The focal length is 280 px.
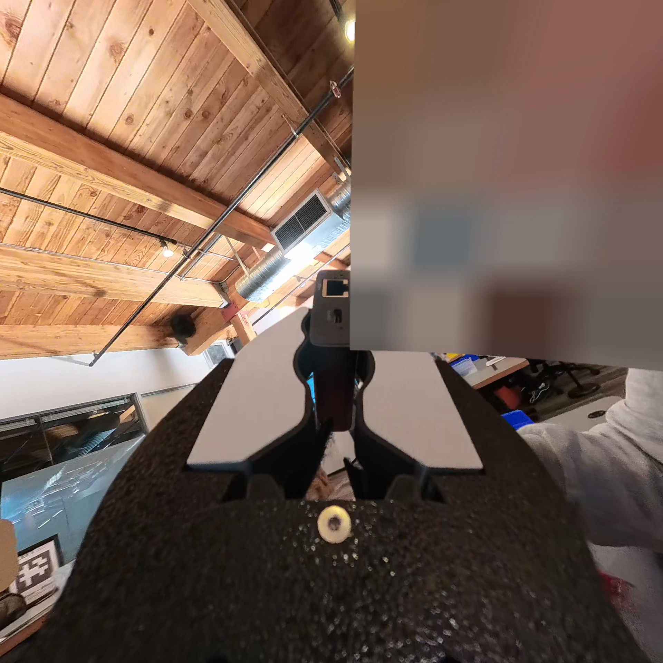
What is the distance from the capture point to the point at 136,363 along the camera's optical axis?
4.017m

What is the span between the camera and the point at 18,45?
149.4 centimetres

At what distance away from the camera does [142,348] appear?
161.66 inches

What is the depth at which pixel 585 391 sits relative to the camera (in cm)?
247.4

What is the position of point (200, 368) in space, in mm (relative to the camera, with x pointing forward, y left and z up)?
(4813, 2262, -642)

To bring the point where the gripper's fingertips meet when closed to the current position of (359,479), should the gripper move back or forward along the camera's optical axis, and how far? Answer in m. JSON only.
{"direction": "forward", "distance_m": 0.084}

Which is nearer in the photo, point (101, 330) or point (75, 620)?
point (75, 620)

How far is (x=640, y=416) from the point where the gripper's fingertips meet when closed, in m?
0.362

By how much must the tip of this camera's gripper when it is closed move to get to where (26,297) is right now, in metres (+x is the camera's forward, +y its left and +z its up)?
(2.697, 3.113, 0.342)

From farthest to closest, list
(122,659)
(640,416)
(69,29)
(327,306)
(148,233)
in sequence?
(148,233), (69,29), (640,416), (327,306), (122,659)

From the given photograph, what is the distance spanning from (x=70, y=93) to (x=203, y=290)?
2.385m

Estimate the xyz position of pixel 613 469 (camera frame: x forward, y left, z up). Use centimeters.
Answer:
(27.2, -27.5, -13.4)

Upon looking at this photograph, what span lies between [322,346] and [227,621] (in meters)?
0.075

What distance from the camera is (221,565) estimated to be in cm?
4.5

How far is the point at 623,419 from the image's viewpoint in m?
0.300

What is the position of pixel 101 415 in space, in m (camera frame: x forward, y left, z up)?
(3.412, 2.819, -1.027)

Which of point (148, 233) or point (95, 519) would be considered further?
point (148, 233)

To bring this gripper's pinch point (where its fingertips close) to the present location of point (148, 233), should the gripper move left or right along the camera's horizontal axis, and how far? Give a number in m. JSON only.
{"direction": "left", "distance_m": 1.843}

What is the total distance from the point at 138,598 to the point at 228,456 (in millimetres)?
26

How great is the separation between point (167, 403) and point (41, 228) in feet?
8.535

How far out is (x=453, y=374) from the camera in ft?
0.290

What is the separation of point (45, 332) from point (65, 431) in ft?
3.882

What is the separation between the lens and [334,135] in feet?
9.786

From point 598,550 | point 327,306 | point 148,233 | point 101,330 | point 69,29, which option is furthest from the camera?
point 101,330

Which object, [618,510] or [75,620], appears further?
[618,510]

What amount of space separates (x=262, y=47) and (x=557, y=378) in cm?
417.5

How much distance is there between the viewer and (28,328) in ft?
10.357
